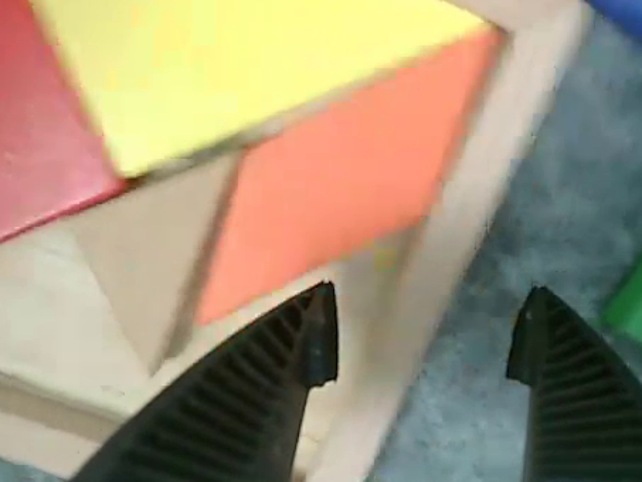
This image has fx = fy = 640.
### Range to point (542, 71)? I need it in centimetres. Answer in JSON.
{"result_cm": 11.7}

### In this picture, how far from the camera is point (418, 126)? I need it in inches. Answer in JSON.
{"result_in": 4.8}

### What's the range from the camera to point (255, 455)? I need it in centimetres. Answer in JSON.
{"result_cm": 9.0}

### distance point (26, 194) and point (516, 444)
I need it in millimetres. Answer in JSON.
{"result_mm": 115}

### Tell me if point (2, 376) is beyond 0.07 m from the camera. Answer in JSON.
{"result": true}

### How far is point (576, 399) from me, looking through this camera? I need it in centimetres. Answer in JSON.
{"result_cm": 9.5}

